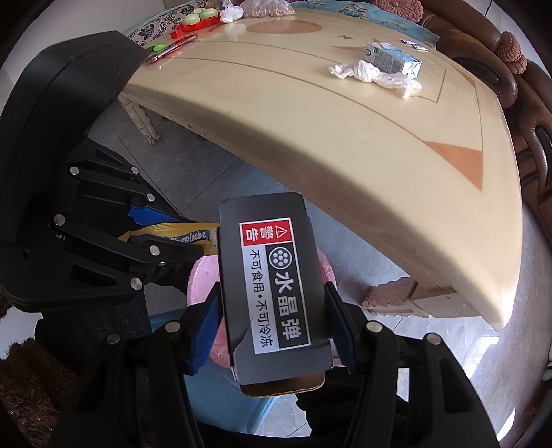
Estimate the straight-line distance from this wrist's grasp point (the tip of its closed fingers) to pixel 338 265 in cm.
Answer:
52.2

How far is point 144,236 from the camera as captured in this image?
115 millimetres

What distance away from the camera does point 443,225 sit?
15.4cm

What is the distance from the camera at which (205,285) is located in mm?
385

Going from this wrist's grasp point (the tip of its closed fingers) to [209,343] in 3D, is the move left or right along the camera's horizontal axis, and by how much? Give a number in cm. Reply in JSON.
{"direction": "left", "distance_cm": 3.0}

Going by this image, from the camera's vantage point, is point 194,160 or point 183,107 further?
point 194,160

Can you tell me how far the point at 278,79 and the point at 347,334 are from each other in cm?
30.8

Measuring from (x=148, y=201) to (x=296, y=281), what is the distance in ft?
0.376

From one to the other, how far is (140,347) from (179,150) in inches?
37.36

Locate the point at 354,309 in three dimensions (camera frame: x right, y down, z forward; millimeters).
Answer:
(38, 36, 90)

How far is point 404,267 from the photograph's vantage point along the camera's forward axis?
23.6 centimetres

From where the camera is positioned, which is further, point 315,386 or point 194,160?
point 194,160

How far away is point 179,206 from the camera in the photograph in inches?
28.75

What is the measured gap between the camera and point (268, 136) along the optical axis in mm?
207

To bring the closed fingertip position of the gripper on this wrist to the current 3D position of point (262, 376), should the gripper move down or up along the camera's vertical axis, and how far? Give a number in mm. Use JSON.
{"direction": "down", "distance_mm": 32}

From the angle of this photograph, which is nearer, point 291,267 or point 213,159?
point 291,267

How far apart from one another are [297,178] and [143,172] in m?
0.884

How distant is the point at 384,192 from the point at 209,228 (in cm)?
15.4

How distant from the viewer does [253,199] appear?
117mm

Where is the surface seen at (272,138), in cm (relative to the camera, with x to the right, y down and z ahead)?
(-0.1, -9.9, 20.6)

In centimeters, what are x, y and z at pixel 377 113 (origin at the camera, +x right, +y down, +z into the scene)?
(12.8, -14.6, 20.7)

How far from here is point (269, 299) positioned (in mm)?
100

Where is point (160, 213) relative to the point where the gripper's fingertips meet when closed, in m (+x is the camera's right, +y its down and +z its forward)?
(-0.083, -0.051, 0.009)

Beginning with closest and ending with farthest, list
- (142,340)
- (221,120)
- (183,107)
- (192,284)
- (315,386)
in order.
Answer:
(142,340) → (315,386) → (221,120) → (183,107) → (192,284)

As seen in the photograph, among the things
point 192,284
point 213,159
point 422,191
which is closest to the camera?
point 422,191

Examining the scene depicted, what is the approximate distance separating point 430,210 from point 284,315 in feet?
0.554

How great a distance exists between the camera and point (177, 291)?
0.645m
